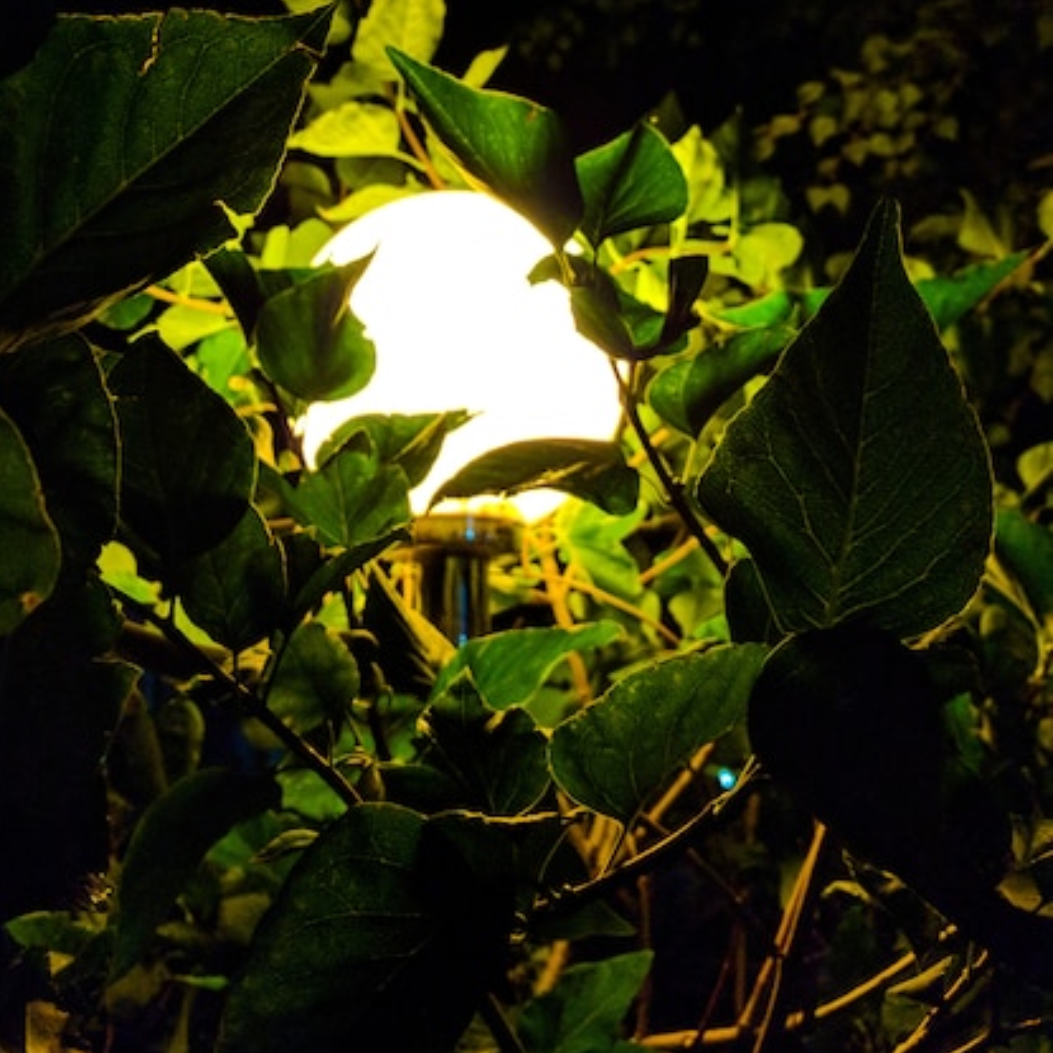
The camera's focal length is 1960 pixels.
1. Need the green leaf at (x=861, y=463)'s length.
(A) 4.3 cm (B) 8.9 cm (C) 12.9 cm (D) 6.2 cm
B
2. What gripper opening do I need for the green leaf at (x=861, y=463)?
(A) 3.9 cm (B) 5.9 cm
B
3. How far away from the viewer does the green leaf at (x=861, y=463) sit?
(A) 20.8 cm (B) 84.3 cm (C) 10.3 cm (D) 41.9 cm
D
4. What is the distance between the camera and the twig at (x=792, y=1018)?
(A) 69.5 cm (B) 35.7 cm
A
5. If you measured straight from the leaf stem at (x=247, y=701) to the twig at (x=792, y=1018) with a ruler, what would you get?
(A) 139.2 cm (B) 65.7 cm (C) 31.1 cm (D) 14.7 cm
C
